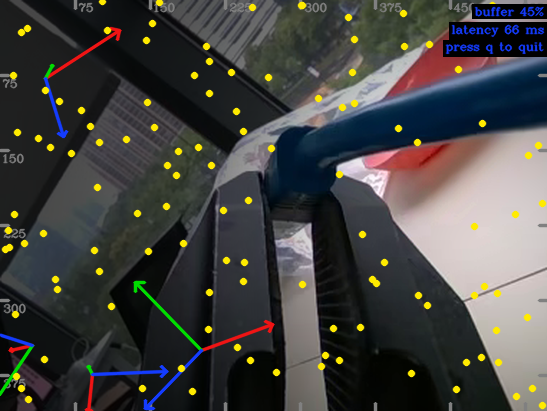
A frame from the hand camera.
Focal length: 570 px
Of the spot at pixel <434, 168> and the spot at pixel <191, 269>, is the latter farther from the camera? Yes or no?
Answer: no
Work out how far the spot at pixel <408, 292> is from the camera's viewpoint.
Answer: approx. 70 mm
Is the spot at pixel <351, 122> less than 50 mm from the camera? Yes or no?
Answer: no
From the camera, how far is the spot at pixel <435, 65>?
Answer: approx. 621 mm
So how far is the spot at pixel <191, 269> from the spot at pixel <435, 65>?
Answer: approx. 601 mm
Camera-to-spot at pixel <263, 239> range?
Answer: approx. 78 mm
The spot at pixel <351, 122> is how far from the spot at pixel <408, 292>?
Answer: approx. 22 mm
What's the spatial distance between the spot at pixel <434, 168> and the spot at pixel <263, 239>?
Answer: approx. 478 mm
